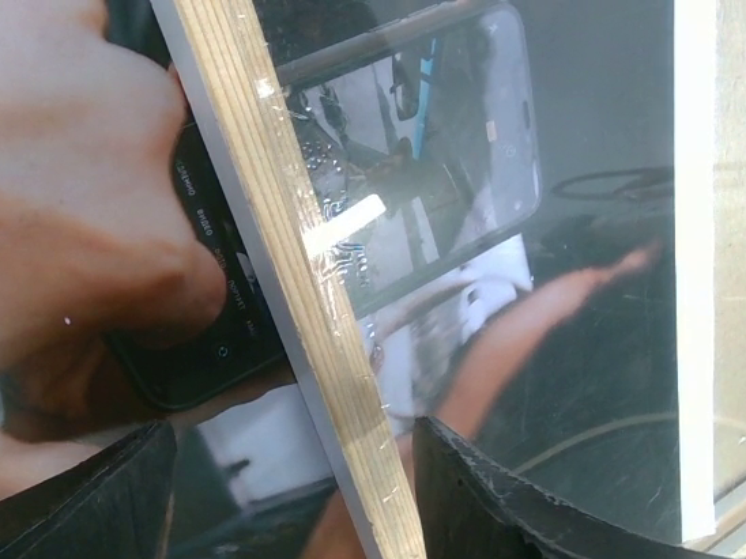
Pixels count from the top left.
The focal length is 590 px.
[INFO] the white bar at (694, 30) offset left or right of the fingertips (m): 0.13 right
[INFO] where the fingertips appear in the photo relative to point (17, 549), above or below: above
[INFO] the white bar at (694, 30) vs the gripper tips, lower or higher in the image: higher
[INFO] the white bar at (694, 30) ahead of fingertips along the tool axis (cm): 12
